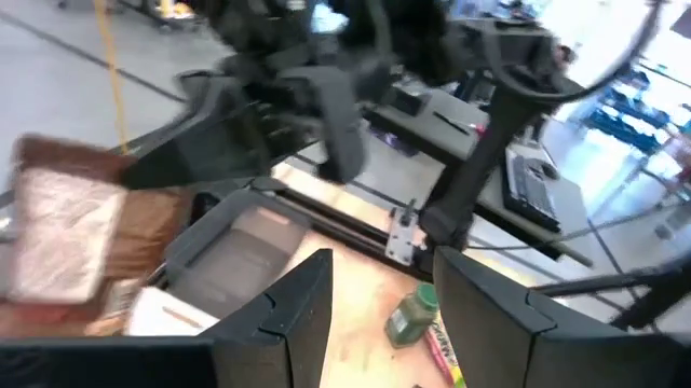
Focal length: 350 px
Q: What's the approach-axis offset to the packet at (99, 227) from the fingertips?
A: 6.8 centimeters along the approach axis.
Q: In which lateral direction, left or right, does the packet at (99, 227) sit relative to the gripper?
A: I'm going with left.
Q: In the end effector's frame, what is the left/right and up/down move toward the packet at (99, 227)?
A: It's 14.0 centimeters to the left and 2.1 centimeters down.
